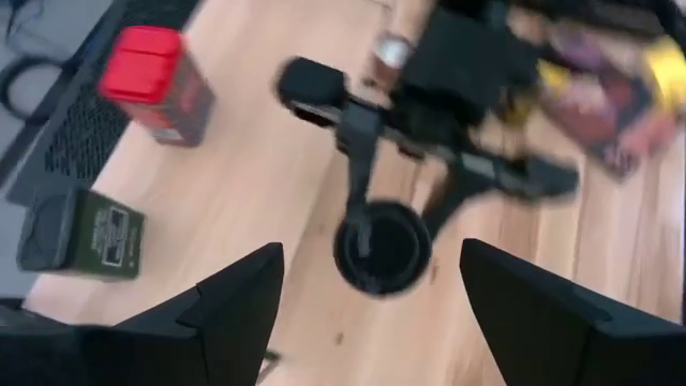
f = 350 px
What is the distance between the camera and the surface at (551, 335)?
A) 6.8 in B) 2.7 in C) 1.7 in D) 4.3 in
=> B
Is the surface at (397, 303) in front of the surface at (390, 278), as seen from the camera?
A) No B) Yes
=> A
Tell me the distance from the camera to the surface at (179, 247).
A) 22.8 in B) 44.8 in C) 11.6 in D) 87.9 in
=> C
I want to know how far the surface at (390, 278) is from the surface at (551, 335).
A) 4.8 in B) 3.3 in
=> B
The surface at (309, 351) or the surface at (458, 76), which one's closer?
A) the surface at (458, 76) B) the surface at (309, 351)
=> A
What's the 3D distance the surface at (405, 121) to the surface at (179, 247)?
A) 3.6 in B) 2.3 in C) 5.5 in D) 8.6 in
=> D
Let me know the depth of the surface at (405, 121).
A) 13.6 in B) 8.2 in C) 22.6 in
=> B
